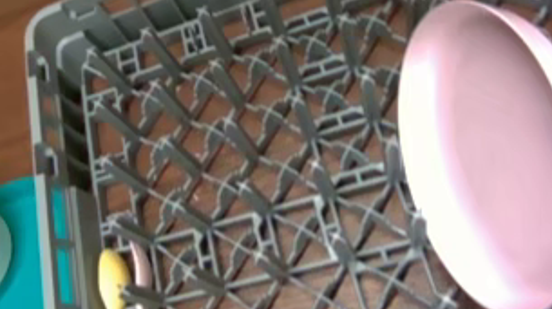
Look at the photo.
> From this vantage point, how far off is the spot at [245, 165] in millimeters? A rough figure will do.
About 513 millimeters.
> What's the 3D distance the spot at [487, 138] to the spot at [498, 286] in millimeters? A rough figure will do.
About 90 millimeters.
> Guess how far the spot at [487, 138] is from the lens. (in millimeters) A rough figure will do.
About 397 millimeters.
